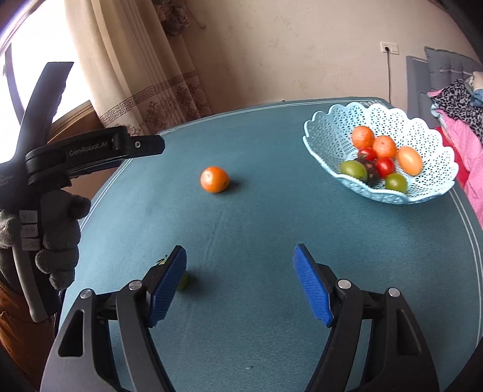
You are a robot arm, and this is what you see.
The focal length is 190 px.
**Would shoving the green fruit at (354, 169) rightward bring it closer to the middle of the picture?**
No.

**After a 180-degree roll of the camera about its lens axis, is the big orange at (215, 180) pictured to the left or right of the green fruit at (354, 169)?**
Right.

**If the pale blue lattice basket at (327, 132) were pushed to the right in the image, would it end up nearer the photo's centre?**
No.

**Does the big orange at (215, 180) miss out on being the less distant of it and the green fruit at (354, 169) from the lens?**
Yes.

